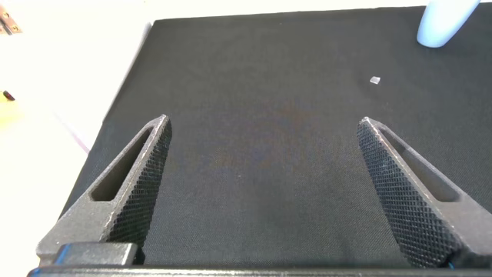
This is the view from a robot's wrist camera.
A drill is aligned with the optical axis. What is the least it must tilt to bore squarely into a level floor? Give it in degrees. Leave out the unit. 40
